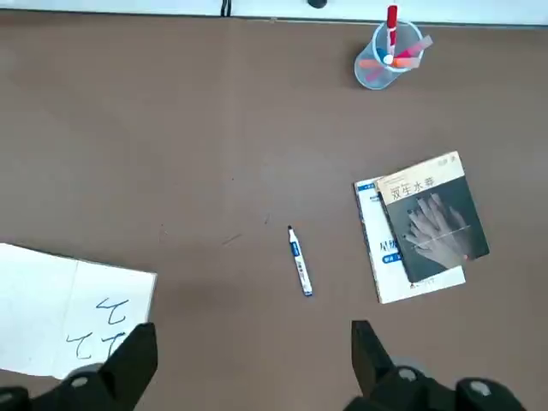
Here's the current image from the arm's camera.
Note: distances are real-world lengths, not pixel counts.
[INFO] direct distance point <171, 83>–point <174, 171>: 16.5cm.
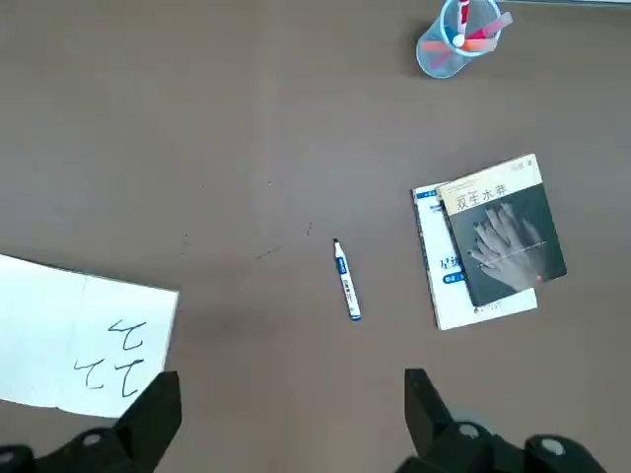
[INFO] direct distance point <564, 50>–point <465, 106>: 19.6cm.
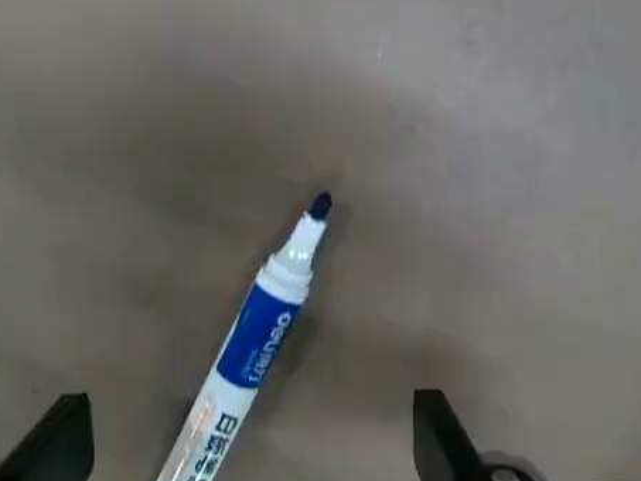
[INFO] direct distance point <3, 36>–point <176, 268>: 8.3cm.
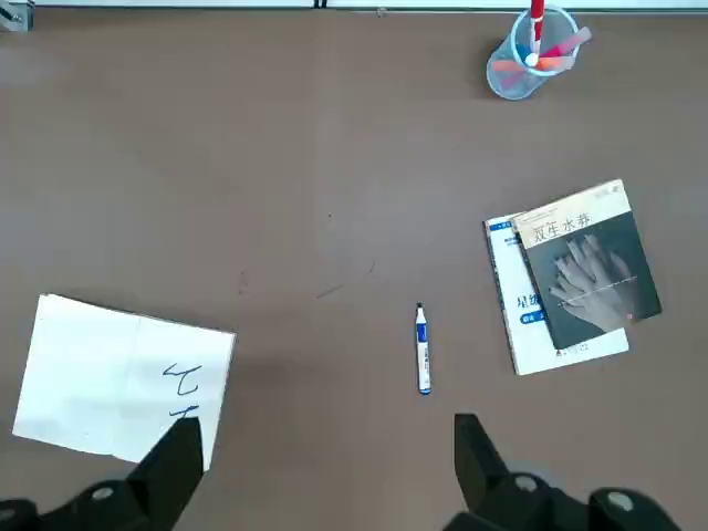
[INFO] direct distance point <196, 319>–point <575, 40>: 63.9cm.
